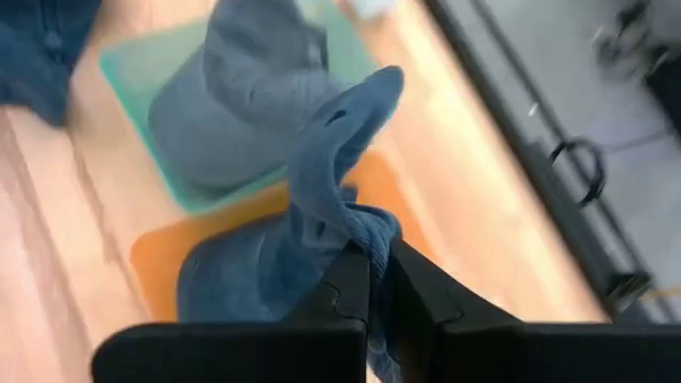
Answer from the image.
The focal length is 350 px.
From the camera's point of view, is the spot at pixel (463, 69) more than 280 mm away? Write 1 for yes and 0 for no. 1
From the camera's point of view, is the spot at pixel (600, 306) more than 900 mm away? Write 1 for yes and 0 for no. 0
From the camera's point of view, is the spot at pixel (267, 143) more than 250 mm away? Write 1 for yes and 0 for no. 1
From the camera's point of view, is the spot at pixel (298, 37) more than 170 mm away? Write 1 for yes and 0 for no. 1
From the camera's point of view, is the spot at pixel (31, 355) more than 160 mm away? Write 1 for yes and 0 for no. 1
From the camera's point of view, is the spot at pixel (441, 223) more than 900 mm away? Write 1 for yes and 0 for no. 0
